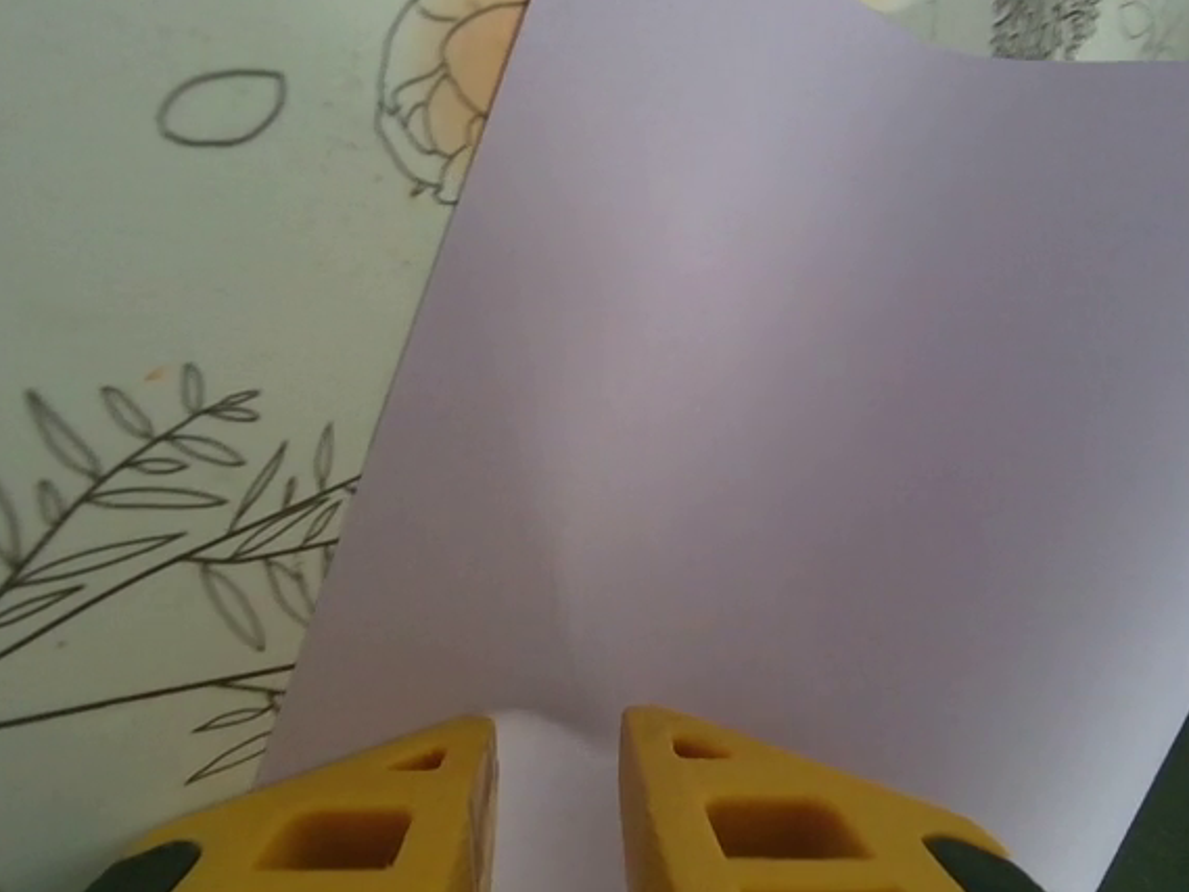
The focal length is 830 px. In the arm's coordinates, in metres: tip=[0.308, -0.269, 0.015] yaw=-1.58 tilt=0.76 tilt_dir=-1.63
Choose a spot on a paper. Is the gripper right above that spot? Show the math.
Paper: pixel (797, 433)
Spot straight below the gripper: (557, 751)
Gap right in the picture ≈ 0.036 m
Gap up in the picture ≈ 0.029 m
Picture right, in the arm's axes = (cos(yaw), sin(yaw)) = (cos(-1.58), sin(-1.58)) = (-0.009, -1.000)
Picture up, in the arm's axes = (-sin(yaw), cos(yaw)) = (1.000, -0.009)
Move = gap right · picture right + gap up · picture up = 0.036 · (-0.009, -1.000) + 0.029 · (1.000, -0.009) = (0.029, -0.036) m
New position = tip + move = (0.308, -0.269) + (0.029, -0.036) = (0.337, -0.305) m
Distance to move = √(0.029² + (-0.036)²) = 0.046 m
Lined up (within 0.02 m)? 0.046 ≥ 0.02, so no
